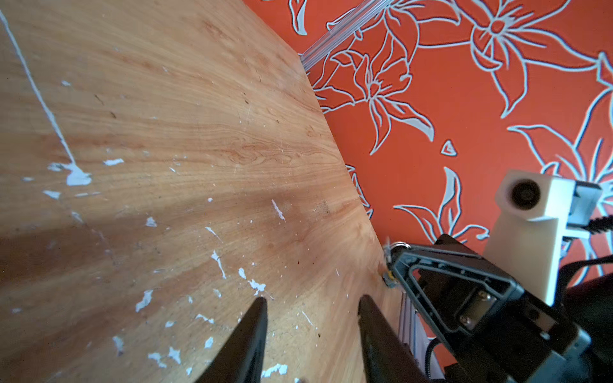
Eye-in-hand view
Operator: From the camera, how far is the point at 207,113?
Robot: 9.0 inches
Operator: Please tell me the depth of the point at 485,41 as seen from the camera.
Robot: 20.5 inches
Operator: Is the point at 104,280 less than 10 inches away from where the picture was taken? Answer yes or no.
Robot: yes
Operator: Let me know the depth of the point at 75,46.
Robot: 5.8 inches
Operator: Estimate the distance from the camera to the point at 263,265.
Robot: 8.3 inches
Operator: Please report the distance between the lens and the point at 364,119.
Robot: 26.1 inches
Operator: the depth at the point at 227,233?
Robot: 7.5 inches
Operator: What distance is there between the point at 104,280 and the point at 75,46?
Robot: 5.9 inches
